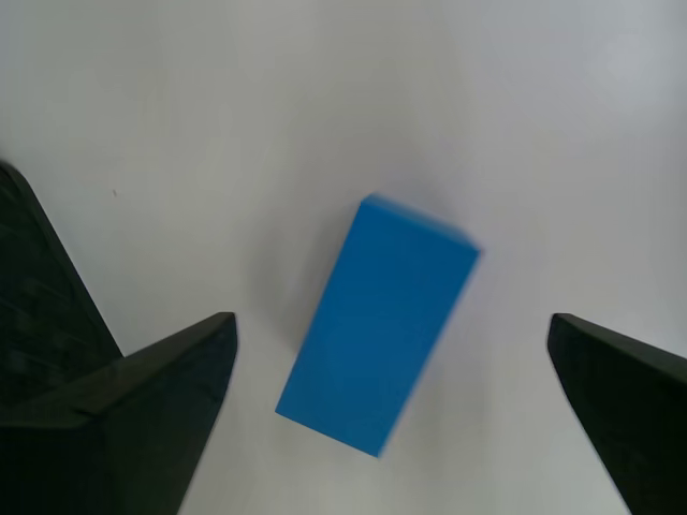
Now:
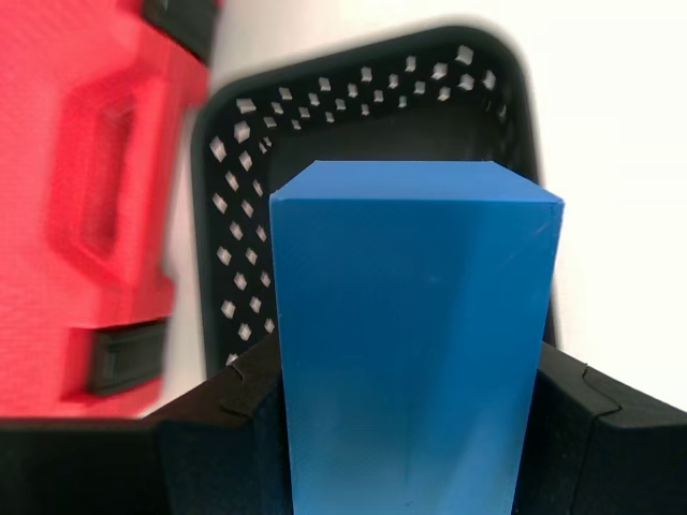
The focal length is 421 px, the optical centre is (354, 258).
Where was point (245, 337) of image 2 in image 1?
out of view
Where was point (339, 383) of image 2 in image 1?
moved
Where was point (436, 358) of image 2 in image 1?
moved
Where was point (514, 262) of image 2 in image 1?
moved
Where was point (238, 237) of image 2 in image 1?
out of view
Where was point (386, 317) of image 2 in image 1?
moved
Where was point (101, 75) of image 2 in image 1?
out of view
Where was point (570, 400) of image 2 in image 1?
on the gripper
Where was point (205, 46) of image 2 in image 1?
out of view
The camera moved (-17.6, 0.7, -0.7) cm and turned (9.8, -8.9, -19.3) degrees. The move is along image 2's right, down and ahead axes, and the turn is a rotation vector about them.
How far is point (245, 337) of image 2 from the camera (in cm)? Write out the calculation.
Match in image 1: out of view, so can't triangulate
Depth by eye ≈ 19.6 cm
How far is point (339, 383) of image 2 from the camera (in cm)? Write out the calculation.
Match in image 1: it moved, so can't triangulate
Depth by eye ≈ 6.6 cm
